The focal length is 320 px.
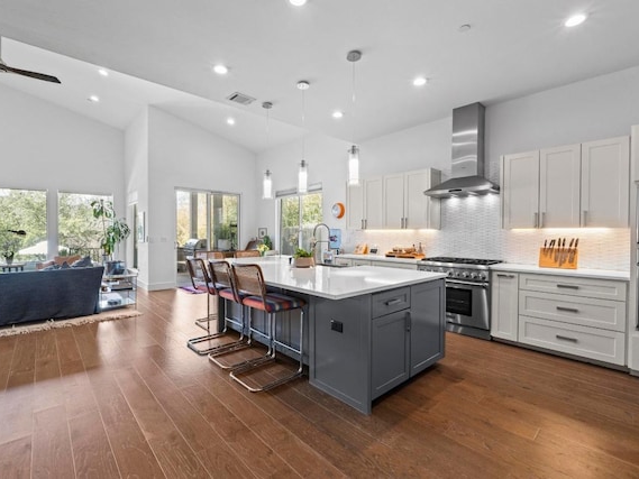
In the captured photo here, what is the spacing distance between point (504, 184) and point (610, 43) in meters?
1.50

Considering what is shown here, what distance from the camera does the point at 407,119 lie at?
4605mm

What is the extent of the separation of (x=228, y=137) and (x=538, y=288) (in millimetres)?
7132

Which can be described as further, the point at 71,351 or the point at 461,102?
the point at 461,102

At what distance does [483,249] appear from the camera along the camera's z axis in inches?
167

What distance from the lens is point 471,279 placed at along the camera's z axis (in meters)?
3.72

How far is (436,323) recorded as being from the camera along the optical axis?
2.85 metres

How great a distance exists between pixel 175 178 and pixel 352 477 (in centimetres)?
696

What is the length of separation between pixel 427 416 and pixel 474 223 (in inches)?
115

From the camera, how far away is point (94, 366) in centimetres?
291

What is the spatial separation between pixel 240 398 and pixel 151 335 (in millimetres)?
2002

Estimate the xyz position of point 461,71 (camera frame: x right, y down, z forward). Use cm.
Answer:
(142, -169, 321)

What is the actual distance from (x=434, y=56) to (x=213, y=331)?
381cm

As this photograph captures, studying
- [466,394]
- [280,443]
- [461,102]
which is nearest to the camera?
[280,443]

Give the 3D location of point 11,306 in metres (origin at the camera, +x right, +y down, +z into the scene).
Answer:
(-3.85, 0.84, 3.98)

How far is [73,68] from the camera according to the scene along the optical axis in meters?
5.64

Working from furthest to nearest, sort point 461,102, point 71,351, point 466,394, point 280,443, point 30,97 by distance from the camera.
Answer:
point 30,97, point 461,102, point 71,351, point 466,394, point 280,443

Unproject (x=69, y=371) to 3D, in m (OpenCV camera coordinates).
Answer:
(-2.20, 1.16, 2.79)

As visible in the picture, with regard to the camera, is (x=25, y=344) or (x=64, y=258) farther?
(x=64, y=258)

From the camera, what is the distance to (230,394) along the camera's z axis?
242cm

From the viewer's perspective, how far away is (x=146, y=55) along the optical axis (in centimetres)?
285

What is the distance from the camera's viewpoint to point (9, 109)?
6.83 m
